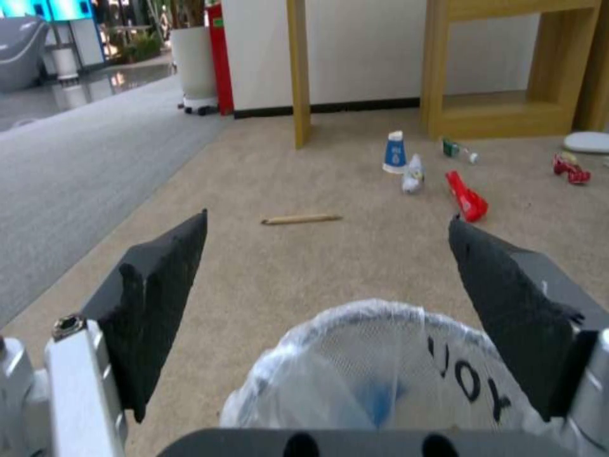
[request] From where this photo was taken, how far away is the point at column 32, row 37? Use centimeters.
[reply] Maybe 543.9 cm.
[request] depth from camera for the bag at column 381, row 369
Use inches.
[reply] Looks like 12.7 in.
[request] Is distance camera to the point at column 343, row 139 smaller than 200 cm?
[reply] Yep.
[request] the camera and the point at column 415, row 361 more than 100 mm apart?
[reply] Yep.
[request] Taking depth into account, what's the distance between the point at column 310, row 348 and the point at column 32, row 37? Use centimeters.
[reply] Straight line: 755.1 cm.
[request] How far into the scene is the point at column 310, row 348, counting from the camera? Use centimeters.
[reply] Maybe 30.2 cm.
